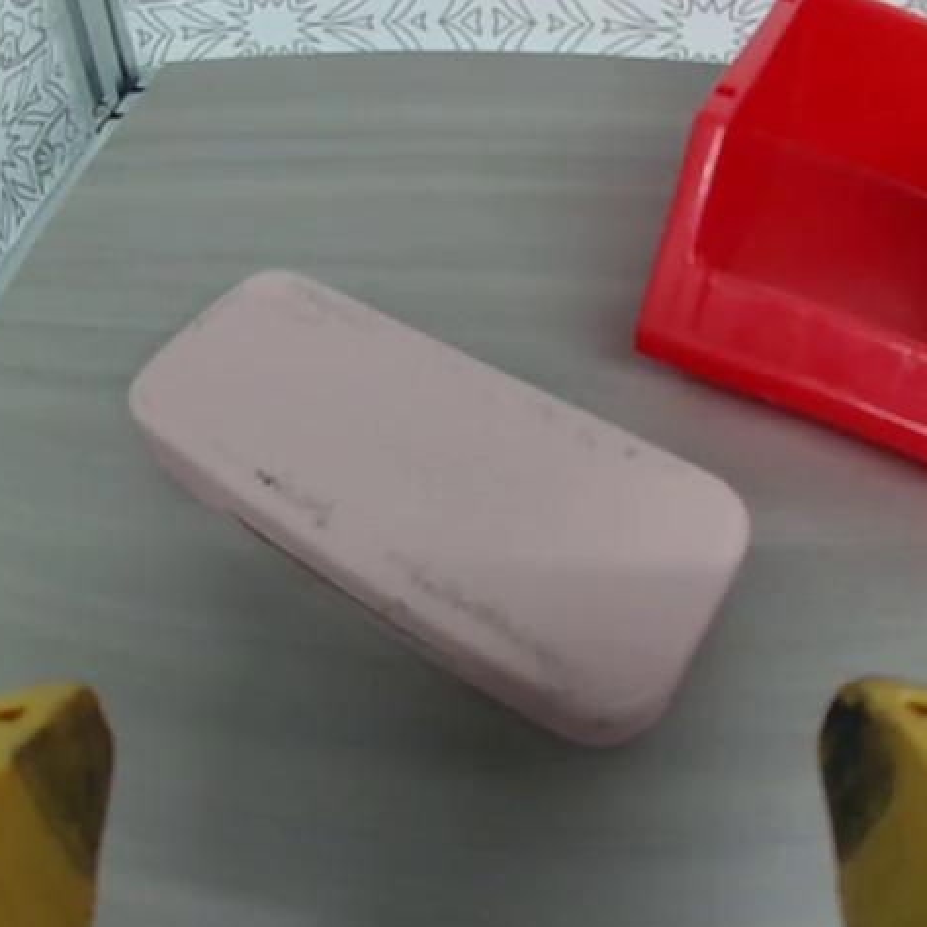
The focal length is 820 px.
1. hey, in this photo is the red tray at pixel (875, 255) on the left or right side of the matte pink rounded block at pixel (544, 552)?
Right
2. In image coordinates, must the red tray at pixel (875, 255) move up or down to reach the matte pink rounded block at pixel (544, 552)?
Down
3. If the robot picked up the red tray at pixel (875, 255) and carried it to the matte pink rounded block at pixel (544, 552), would that object end up farther from the camera or closer to it than where it started?
Closer
